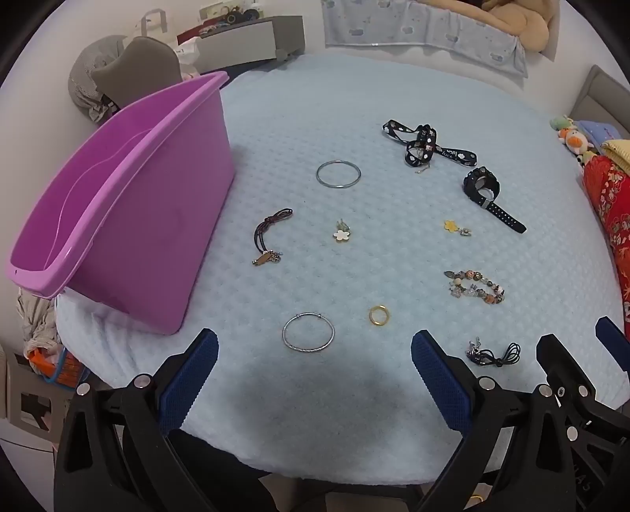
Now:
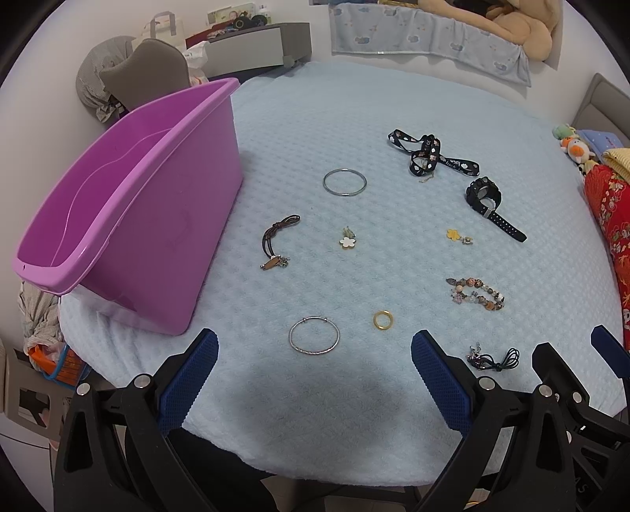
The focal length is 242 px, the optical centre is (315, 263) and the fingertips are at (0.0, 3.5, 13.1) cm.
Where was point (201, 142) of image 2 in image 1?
[188, 137]
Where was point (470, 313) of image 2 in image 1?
[469, 307]
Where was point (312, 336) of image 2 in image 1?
[305, 333]
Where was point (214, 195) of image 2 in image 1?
[204, 191]
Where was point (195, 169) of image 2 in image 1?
[183, 164]
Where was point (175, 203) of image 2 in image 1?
[163, 200]
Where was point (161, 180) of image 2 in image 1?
[146, 177]
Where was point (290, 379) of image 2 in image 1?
[284, 378]
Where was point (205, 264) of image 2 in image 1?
[197, 262]
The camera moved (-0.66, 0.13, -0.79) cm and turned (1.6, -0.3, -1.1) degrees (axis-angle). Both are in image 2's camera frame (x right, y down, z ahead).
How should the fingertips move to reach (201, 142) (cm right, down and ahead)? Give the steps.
In image 1: (188, 137)
Lens distortion: too large to triangulate
Depth by eye ≈ 21.9 cm
Right of the camera ≈ -12.5 cm
Down from the camera ≈ -13.3 cm
Offset = (right, down, depth) − fingertips = (-12.5, -13.3, 21.9) − (0.0, 3.5, 13.1) = (-12.5, -16.8, 8.8) cm
Between the fingers? no
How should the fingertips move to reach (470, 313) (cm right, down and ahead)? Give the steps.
In image 1: (469, 307)
Lens distortion: too large to triangulate
Depth by eye ≈ 24.8 cm
Right of the camera ≈ 19.1 cm
Down from the camera ≈ 6.1 cm
Offset = (right, down, depth) − fingertips = (19.1, 6.1, 24.8) − (0.0, 3.5, 13.1) = (19.1, 2.6, 11.7) cm
Between the fingers? no
